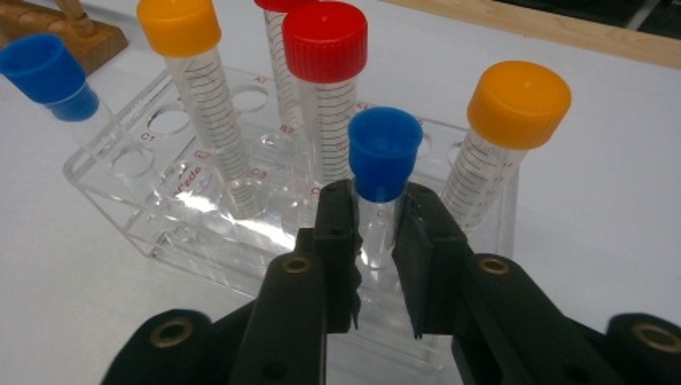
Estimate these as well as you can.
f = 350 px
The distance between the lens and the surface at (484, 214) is 11.3 cm.
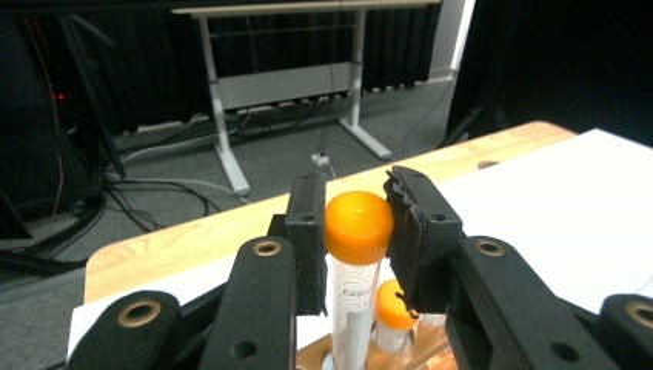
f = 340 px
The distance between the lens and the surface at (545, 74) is 119.7 cm.
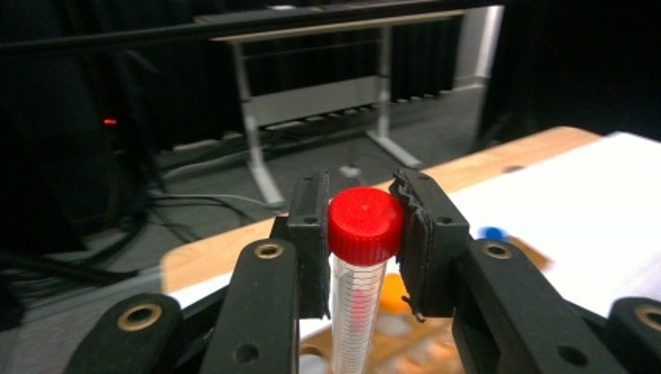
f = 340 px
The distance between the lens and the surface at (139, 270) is 125.6 cm.
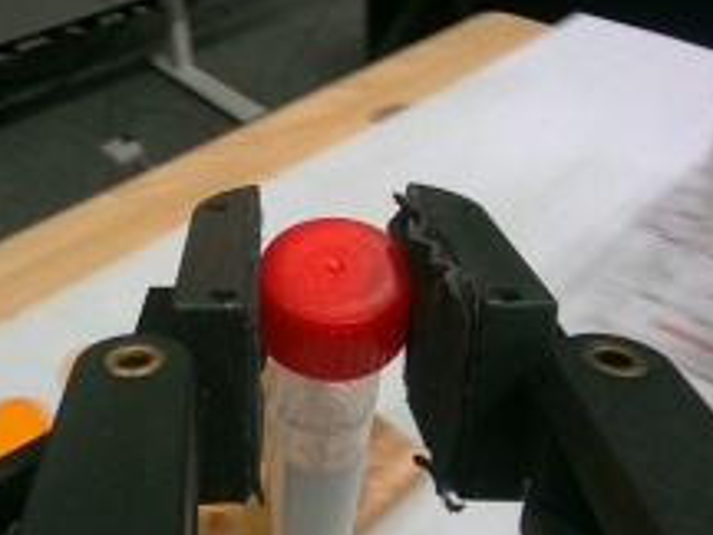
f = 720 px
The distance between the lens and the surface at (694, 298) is 38.8 cm.
